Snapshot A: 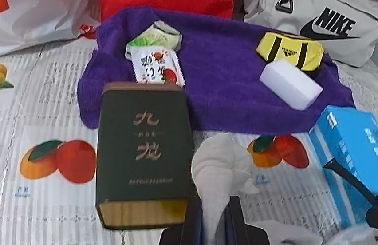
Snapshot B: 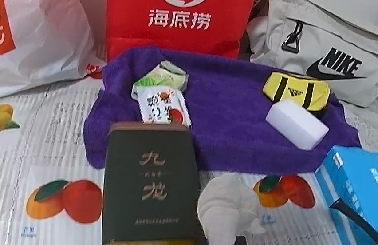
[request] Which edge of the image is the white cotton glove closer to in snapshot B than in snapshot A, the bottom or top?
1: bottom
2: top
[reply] 1
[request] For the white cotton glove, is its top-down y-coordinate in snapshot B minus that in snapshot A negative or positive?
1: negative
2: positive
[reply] 2
